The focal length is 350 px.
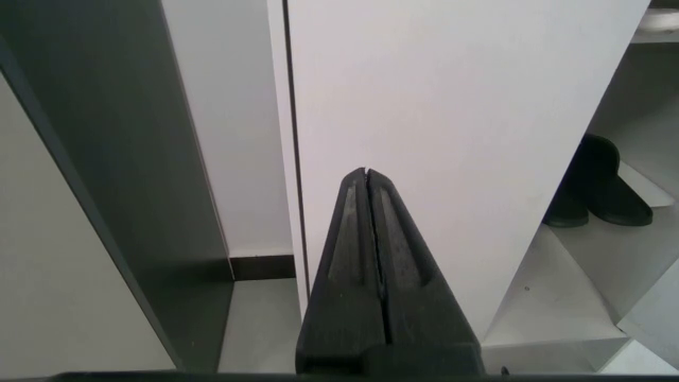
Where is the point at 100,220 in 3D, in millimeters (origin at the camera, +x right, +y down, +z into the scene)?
(-212, 23, 315)

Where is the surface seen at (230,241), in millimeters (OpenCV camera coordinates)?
(-212, 93, 699)

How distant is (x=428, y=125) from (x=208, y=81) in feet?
1.193

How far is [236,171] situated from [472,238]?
0.404m

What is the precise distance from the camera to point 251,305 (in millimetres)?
713

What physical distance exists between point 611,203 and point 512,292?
22.9 centimetres

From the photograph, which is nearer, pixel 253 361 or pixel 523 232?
pixel 523 232

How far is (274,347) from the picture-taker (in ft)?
2.131

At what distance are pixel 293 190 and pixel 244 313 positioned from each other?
491 mm

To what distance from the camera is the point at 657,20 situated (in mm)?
286

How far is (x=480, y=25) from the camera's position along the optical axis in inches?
9.02

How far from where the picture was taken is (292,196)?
0.987 ft

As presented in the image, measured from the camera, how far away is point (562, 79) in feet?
0.843

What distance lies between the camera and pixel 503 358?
57.5 cm

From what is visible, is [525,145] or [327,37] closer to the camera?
[327,37]

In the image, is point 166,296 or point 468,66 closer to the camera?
point 468,66

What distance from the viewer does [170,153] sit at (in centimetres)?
45.7

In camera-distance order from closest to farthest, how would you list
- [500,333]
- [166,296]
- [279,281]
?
[166,296] → [500,333] → [279,281]

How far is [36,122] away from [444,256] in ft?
1.201

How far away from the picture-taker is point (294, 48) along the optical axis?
227 mm

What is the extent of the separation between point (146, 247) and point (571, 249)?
68.7cm

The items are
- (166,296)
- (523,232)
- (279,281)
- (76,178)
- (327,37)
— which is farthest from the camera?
(279,281)

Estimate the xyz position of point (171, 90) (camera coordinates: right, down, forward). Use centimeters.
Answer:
(-21.9, -13.6, 46.5)
